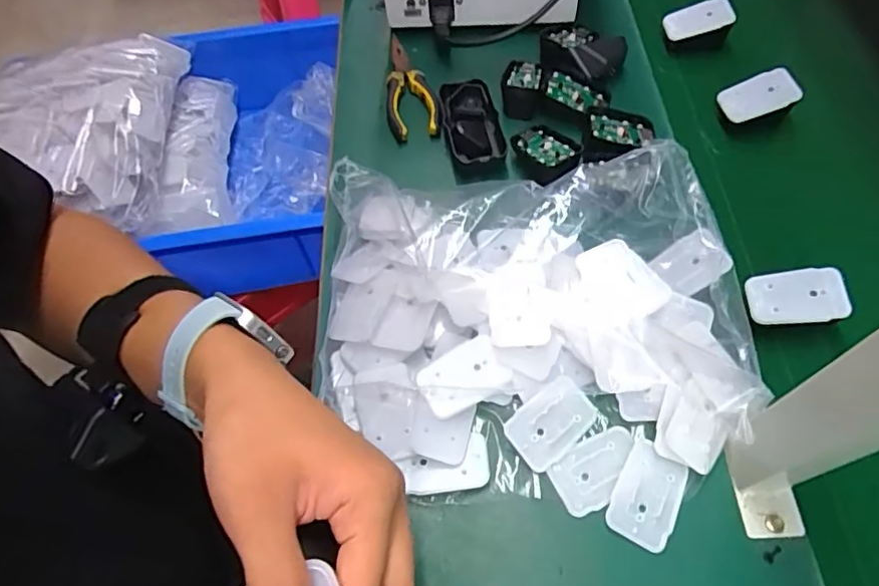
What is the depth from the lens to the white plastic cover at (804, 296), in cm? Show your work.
Opposite edges: (747, 305), (847, 291)
Real size across the line of sight ≈ 8.0 cm
Apparent size = √((847 - 747)² + (305 - 291)²) = 101 px
Focal length ≈ 570 px
Distance from the camera = focal length × real size / apparent size = 570 × 8.0 / 101 = 45.1 cm
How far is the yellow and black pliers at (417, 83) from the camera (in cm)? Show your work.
Opposite edges: (391, 39), (408, 133)
Real size across the line of sight ≈ 10.1 cm
Apparent size = √((408 - 391)² + (133 - 39)²) = 96 px
Distance from the camera = focal length × real size / apparent size = 570 × 10.1 / 96 = 60.0 cm
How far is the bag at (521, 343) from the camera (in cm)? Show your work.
Opposite edges: (323, 389), (767, 389)
Real size across the line of sight ≈ 33.3 cm
Apparent size = 767 - 323 = 444 px
Distance from the camera = focal length × real size / apparent size = 570 × 33.3 / 444 = 42.8 cm
